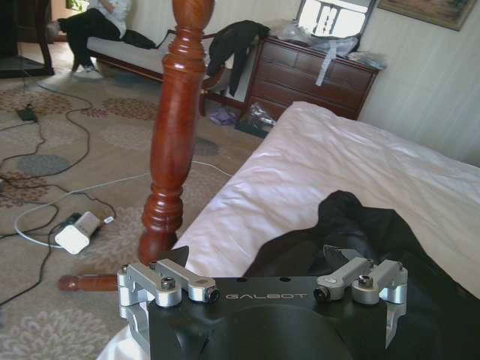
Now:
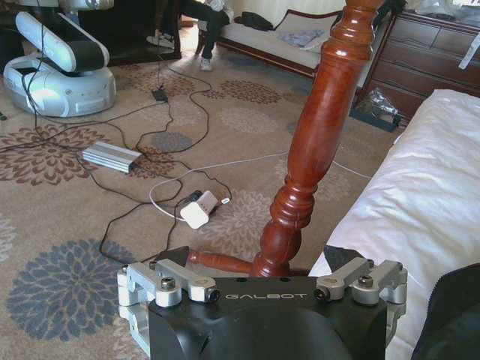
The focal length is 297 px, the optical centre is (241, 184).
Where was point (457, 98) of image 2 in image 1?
[307, 108]
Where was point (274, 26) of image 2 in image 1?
[157, 45]
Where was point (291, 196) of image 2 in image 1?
[159, 202]
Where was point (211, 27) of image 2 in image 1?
[88, 43]
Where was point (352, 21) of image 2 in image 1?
[183, 38]
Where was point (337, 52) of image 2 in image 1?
[175, 66]
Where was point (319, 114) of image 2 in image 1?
[169, 121]
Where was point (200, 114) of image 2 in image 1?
[79, 133]
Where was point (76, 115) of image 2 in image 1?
out of view
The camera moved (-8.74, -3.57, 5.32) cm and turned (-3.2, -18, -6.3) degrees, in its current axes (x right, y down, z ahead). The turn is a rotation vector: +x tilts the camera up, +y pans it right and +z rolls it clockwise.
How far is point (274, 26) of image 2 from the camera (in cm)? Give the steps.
Match in image 1: (157, 45)
Lens distortion: small
Corrected for the turn = (157, 45) rotated by (3.2, 18, 6.3) degrees = (268, 25)
Disparity in x = 268 - 274 = -6 px, too small to triangulate
Depth ≈ 355.4 cm
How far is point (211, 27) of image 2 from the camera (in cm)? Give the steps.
Match in image 1: (88, 43)
Lens distortion: small
Corrected for the turn = (88, 43) rotated by (3.2, 18, 6.3) degrees = (205, 26)
Disparity in x = 205 - 211 = -6 px, too small to triangulate
Depth ≈ 312.1 cm
